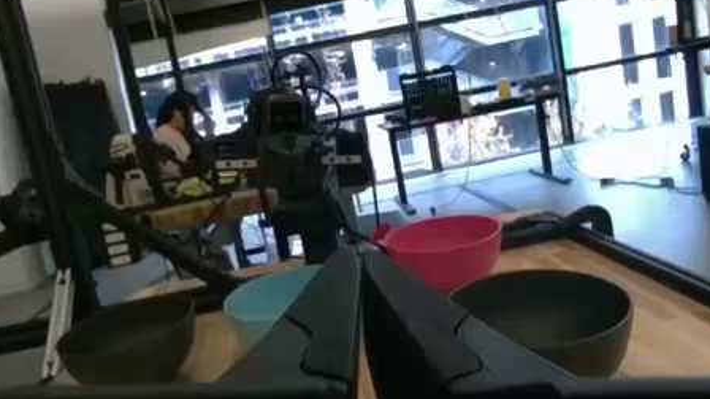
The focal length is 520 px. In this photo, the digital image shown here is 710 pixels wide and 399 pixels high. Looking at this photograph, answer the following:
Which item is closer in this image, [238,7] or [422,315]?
[422,315]

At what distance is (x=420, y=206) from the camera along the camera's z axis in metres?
4.12

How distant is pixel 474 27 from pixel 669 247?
8.281 ft

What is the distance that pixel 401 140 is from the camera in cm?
455.3

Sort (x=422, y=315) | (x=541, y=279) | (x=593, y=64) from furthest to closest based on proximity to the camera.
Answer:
1. (x=593, y=64)
2. (x=541, y=279)
3. (x=422, y=315)

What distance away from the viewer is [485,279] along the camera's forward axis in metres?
0.51

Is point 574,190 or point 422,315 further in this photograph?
point 574,190

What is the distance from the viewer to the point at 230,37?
418.5 centimetres

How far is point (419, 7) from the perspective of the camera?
4.41 metres

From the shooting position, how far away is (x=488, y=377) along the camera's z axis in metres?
0.06

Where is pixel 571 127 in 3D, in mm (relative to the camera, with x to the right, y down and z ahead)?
(1916, -646, 4702)

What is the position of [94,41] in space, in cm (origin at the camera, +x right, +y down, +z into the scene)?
(-192.7, -116.5, 364.2)

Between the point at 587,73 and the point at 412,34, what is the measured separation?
160.9cm

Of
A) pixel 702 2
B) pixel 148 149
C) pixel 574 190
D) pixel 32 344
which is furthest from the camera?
pixel 702 2

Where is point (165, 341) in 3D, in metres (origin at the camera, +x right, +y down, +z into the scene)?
(-0.194, 0.145, 0.521)

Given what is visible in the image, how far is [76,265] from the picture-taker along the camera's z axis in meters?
0.72

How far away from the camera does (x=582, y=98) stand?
4.71 meters

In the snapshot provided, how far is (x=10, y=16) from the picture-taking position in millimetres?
643

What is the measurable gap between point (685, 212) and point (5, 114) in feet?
15.03

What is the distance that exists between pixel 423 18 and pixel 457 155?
1.23m

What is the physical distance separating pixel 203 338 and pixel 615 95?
16.014 ft

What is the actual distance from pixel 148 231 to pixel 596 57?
4.79 metres

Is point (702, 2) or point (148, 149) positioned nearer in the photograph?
point (148, 149)
